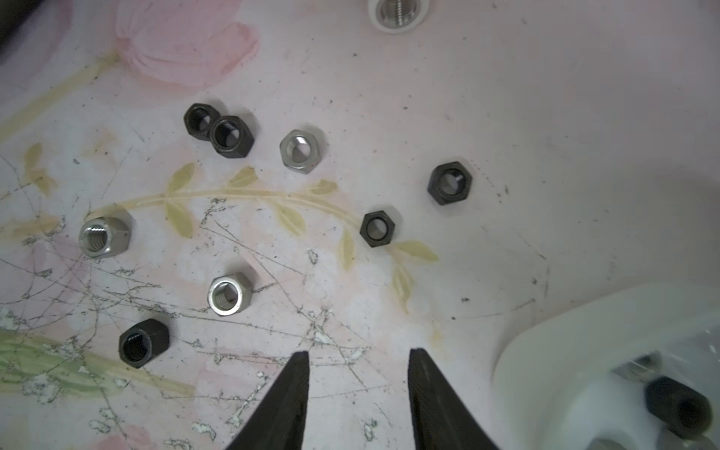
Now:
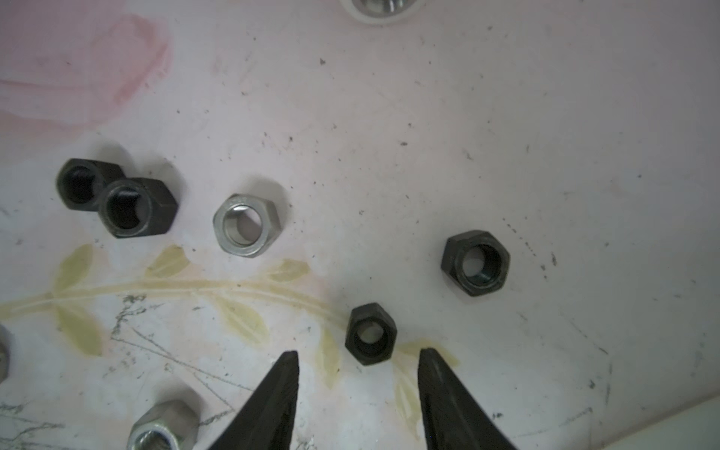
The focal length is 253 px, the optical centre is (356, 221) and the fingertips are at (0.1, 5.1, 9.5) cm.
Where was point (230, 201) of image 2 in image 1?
[292, 133]
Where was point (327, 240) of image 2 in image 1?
[351, 168]
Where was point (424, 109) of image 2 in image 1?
[420, 86]
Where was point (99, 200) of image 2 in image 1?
[209, 128]
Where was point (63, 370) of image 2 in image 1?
[165, 247]
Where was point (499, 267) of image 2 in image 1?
[465, 184]
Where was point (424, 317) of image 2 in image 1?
[414, 224]
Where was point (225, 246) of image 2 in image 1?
[286, 161]
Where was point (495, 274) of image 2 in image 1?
[462, 188]
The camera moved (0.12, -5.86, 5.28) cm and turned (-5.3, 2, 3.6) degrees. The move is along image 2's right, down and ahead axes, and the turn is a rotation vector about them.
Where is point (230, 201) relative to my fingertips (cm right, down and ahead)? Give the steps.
Same point in image 1: (292, 133)
Lens distortion: small, but non-square pixels can throw off triangulation
Estimated depth: about 10.8 cm
Right of the camera = (x - centre x) * depth / focal length = (230 - 356) * 10.8 / 253 = -5.4 cm
Down from the camera = (y - centre y) * depth / focal length = (201 - 221) * 10.8 / 253 = -0.9 cm
From the fingertips = (right, down, depth) - fingertips = (-5.4, -0.9, 10.8) - (0.1, 5.1, 9.5) = (-5.5, -6.0, 1.3) cm
Between the fingers? no
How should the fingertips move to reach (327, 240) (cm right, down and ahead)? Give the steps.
Same point in image 1: (351, 168)
Lens distortion: small
Corrected for the turn = (351, 168) rotated by (5.3, -2, -3.6) degrees = (338, 144)
Shift in y = 144 - 240 = -96 px
Pixels from centre = 144 - 221 = -77 px
Depth = (focal length * move down - pixels from centre * move ahead) / shift = (253 * (-5.86) - (-77) * 5.28) / (-96) = (-1482.58 - (-406.56)) / (-96) = -1076.02 / (-96) = 11.2 cm
Right of the camera = (x - centre x) * depth / focal length = (327 - 356) * 11.2 / 253 = -1.3 cm
Down from the camera = (y - centre y) * depth / focal length = (240 - 221) * 11.2 / 253 = 0.8 cm
From the fingertips = (right, down, depth) - fingertips = (-1.3, 0.8, 11.2) - (0.1, 5.1, 9.5) = (-1.4, -4.3, 1.7) cm
Between the fingers? no
